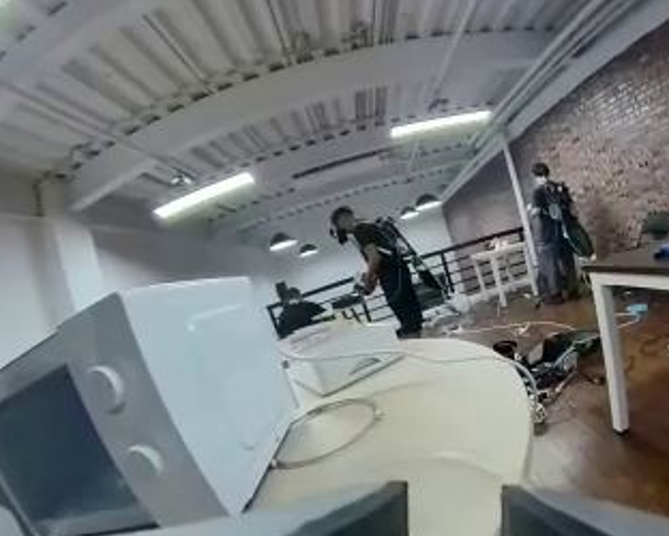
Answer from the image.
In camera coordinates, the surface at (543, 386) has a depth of 140cm.
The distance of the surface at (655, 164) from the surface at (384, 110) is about 315cm.
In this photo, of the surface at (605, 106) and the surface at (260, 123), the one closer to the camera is the surface at (605, 106).
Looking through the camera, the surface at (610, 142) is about 235cm away.
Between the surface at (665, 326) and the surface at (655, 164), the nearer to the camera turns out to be the surface at (665, 326).
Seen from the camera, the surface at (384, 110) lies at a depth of 407cm.
